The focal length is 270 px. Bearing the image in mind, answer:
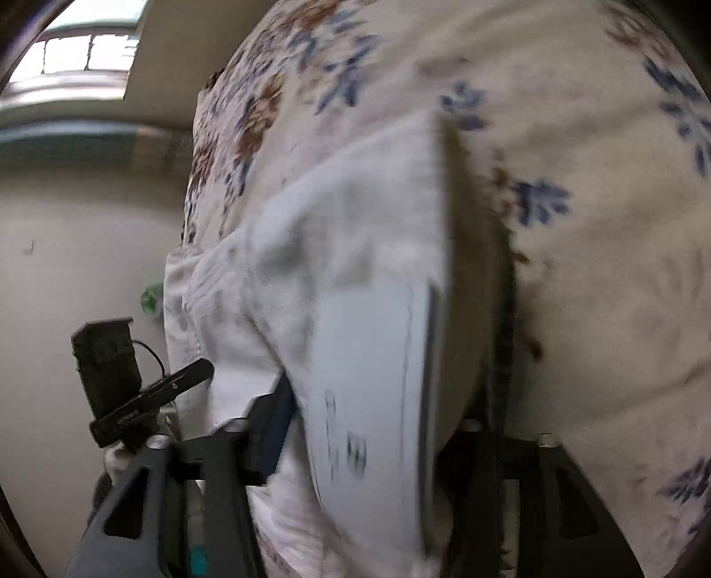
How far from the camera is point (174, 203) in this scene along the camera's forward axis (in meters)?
1.419

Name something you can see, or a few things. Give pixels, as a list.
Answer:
- plain wall (80, 231)
- window (89, 53)
- white waist label (368, 391)
- floral bedspread (577, 222)

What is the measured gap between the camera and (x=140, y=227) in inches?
49.22

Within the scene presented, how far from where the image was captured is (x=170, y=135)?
1.049 m

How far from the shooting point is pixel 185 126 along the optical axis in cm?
106.0

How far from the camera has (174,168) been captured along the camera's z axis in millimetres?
1367

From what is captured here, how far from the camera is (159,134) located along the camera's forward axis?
3.288 ft

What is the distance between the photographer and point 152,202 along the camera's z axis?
4.244 feet

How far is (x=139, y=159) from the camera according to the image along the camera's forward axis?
44.24 inches
